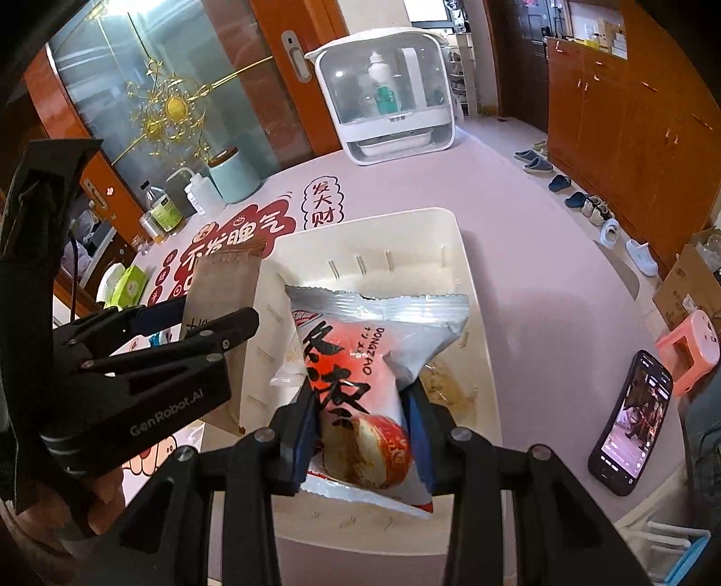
Tell me how far it is between the white bin at (469,280) and the red-and-white snack bag at (361,383). Use cm. Number only.

16.5

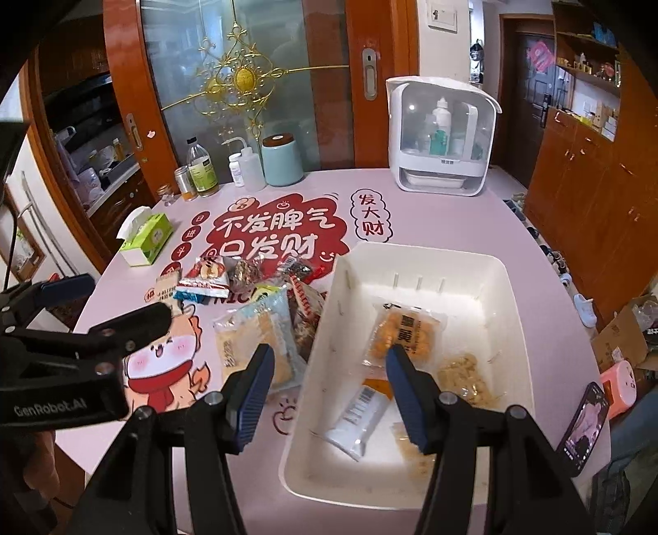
Tell me how far it is between the white bin at (510,296) and the white bar at (358,416). Use cm. Number only.

24.5

